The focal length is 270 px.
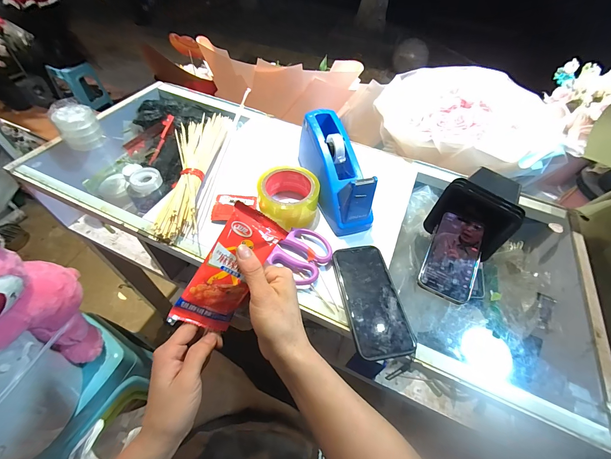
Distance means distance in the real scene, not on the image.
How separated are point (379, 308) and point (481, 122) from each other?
0.652 meters

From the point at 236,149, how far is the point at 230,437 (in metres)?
0.534

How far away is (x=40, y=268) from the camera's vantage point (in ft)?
1.597

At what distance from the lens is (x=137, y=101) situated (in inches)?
26.74

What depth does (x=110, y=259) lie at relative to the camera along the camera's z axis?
0.775 meters

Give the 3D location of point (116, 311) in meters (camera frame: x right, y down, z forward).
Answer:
(-0.756, 0.329, 1.097)

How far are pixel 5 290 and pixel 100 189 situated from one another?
30.4 cm

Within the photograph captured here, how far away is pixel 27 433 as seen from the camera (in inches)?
19.11

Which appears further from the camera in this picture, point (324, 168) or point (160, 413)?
point (324, 168)

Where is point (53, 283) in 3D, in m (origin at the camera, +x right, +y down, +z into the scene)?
(-0.438, 0.094, 0.476)

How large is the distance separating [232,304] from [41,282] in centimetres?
40.4

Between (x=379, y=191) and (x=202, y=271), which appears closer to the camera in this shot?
(x=202, y=271)

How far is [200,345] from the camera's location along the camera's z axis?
0.925ft

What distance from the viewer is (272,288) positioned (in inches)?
10.51

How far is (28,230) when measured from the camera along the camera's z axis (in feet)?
4.177

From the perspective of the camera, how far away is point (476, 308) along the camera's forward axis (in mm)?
462

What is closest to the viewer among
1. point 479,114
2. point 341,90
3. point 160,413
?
point 160,413

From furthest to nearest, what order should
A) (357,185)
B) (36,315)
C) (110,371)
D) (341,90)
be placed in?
(341,90)
(110,371)
(36,315)
(357,185)

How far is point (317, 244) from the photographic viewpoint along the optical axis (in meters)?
0.448

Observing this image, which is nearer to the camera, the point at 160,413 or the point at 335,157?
the point at 160,413

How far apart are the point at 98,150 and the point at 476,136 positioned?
3.016 feet

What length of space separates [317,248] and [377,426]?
0.248 metres

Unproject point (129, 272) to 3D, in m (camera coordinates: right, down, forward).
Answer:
(-0.535, 0.132, 0.834)
